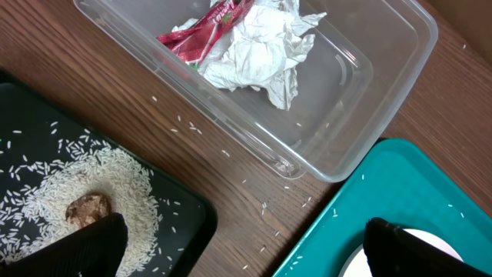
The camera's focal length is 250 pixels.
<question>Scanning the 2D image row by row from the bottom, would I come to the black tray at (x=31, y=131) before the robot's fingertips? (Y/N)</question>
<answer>N</answer>
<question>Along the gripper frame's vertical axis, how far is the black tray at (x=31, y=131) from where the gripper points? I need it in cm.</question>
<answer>3.0cm down</answer>
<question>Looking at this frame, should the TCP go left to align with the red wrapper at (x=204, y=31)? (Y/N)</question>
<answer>Y</answer>
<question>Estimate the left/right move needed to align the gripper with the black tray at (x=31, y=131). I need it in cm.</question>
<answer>21.5cm to the left</answer>
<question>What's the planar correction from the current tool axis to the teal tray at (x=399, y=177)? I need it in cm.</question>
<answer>19.5cm to the right, then 11.1cm down</answer>
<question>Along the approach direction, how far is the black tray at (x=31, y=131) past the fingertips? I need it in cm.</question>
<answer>15.5cm</answer>
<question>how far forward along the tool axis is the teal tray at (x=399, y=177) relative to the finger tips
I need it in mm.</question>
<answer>193mm</answer>
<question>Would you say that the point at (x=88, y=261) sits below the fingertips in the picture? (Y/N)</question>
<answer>Y</answer>
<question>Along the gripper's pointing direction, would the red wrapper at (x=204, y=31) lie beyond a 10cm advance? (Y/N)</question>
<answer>Y</answer>
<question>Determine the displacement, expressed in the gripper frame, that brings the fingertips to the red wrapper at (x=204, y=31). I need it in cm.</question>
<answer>4.1cm to the left, then 6.0cm up, then 19.1cm forward</answer>
